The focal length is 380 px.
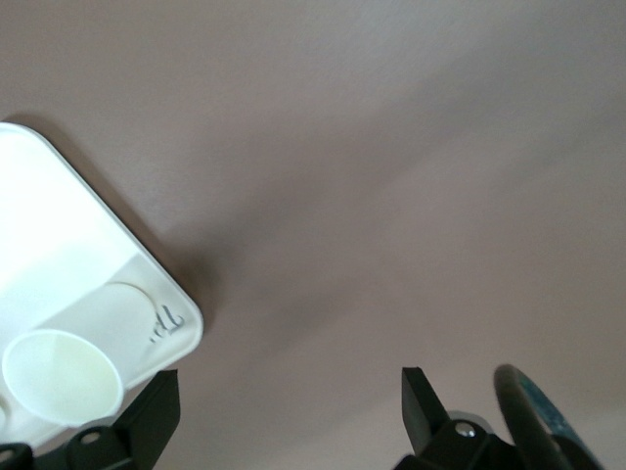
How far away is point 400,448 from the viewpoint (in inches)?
14.69

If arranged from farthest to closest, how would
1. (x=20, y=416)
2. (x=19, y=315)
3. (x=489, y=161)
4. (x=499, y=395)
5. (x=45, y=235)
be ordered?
(x=20, y=416) > (x=19, y=315) > (x=45, y=235) > (x=489, y=161) > (x=499, y=395)

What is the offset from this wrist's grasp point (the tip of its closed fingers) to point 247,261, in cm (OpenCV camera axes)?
(-4.3, -3.9, 14.1)

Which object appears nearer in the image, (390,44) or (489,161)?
(390,44)

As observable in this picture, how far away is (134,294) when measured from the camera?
31.0 cm

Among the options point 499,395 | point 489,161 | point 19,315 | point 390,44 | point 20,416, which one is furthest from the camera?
point 20,416

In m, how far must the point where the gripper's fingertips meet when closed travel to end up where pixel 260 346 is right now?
0.178

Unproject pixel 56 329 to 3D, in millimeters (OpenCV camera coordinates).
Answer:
(-166, 59, 240)

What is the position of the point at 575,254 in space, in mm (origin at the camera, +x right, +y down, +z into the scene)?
(205, 14, 295)

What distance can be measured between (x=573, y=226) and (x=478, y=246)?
0.237 feet

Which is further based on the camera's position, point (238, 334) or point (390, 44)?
point (238, 334)

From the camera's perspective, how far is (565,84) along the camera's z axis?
0.252 m

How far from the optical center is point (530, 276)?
0.994 feet

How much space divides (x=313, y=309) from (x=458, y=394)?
0.525ft

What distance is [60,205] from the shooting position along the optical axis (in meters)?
0.285

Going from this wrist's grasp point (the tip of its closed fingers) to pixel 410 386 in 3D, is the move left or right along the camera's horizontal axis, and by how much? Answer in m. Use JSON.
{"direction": "right", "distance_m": 0.044}

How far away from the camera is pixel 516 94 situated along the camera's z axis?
10.04 inches

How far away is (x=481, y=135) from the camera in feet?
0.871

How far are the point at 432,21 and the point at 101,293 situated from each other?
313mm

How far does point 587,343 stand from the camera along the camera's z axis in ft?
1.062

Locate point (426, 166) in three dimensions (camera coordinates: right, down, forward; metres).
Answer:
(0.081, -0.050, 0.274)

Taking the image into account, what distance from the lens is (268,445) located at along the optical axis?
1.234 ft

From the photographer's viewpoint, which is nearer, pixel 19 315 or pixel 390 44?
pixel 390 44

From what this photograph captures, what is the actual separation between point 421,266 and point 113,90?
260 millimetres

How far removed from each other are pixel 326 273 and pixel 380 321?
0.064m

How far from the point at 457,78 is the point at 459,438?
8.99 inches

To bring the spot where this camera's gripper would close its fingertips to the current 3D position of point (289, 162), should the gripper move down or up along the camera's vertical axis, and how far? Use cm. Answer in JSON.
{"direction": "up", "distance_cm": 11.4}
